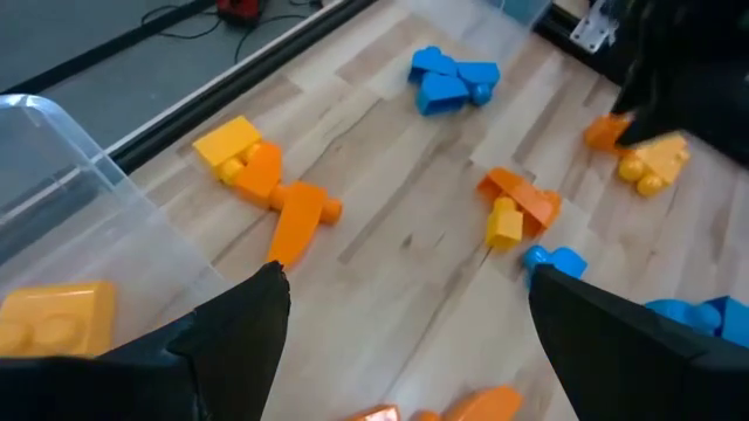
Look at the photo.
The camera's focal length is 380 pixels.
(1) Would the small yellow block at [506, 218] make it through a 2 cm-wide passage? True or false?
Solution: False.
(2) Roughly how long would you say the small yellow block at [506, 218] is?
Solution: 6.1 cm.
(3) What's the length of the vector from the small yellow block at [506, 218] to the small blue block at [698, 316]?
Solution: 22.8 cm.
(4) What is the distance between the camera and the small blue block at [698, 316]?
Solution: 40.6 cm.
